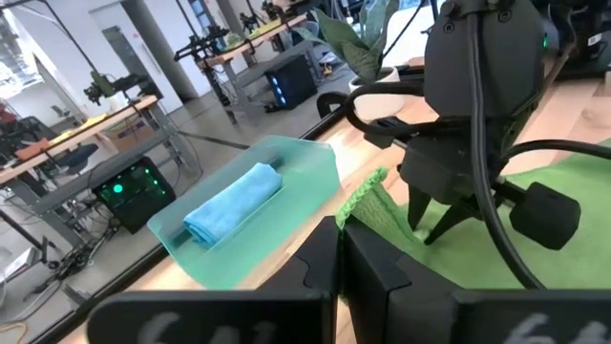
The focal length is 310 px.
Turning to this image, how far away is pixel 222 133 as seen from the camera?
12.199ft

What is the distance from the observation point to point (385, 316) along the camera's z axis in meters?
0.061

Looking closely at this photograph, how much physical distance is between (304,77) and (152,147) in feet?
5.903

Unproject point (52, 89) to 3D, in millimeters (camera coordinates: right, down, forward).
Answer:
(-2850, -952, 3400)

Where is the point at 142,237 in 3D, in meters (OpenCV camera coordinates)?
(-1.284, 0.484, 2.384)

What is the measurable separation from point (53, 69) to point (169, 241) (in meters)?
4.444

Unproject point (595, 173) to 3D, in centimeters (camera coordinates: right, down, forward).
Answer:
(29.6, -0.2, 31.5)

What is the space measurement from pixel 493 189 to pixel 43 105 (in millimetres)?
4435

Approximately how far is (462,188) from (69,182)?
298.1cm

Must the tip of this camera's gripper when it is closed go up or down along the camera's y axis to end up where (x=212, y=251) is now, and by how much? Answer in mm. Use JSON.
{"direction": "down", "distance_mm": 69}

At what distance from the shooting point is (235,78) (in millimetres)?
3479

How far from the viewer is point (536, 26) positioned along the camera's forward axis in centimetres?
15.3

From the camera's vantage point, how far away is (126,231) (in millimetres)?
2568

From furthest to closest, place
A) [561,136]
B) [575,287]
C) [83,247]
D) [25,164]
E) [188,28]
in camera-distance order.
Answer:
[188,28] > [83,247] > [25,164] > [561,136] > [575,287]

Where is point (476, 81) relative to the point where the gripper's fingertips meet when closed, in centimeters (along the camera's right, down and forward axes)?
(8.3, -7.1, 6.0)

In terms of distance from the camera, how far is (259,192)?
0.501 meters

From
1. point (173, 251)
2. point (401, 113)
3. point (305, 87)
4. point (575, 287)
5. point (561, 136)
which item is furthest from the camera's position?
point (305, 87)

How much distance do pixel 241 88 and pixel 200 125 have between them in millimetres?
1152

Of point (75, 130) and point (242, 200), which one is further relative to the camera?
point (75, 130)

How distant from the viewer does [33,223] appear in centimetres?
271.9

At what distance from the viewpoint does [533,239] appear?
23.2 cm

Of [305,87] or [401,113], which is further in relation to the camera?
[305,87]

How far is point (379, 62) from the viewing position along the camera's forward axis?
23.19 inches

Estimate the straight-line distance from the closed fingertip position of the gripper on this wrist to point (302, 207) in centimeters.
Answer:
32.4

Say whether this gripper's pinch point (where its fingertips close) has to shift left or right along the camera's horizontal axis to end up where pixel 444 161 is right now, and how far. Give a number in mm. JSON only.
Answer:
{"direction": "right", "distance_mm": 84}

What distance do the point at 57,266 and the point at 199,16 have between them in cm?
372.0

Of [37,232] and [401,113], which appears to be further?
[37,232]
